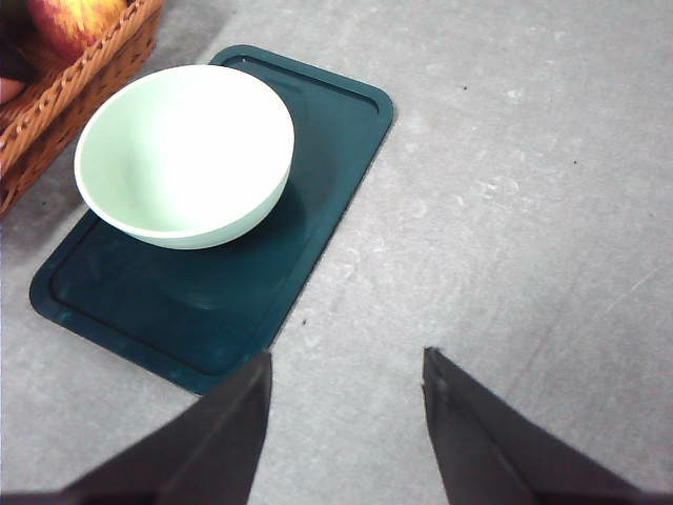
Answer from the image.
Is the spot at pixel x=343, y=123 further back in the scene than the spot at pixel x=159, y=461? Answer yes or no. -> Yes
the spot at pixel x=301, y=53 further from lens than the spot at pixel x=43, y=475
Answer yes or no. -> Yes
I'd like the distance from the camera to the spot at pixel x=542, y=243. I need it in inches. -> 13.2
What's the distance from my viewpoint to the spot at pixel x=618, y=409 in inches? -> 11.3
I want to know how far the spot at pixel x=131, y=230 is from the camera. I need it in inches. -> 10.4
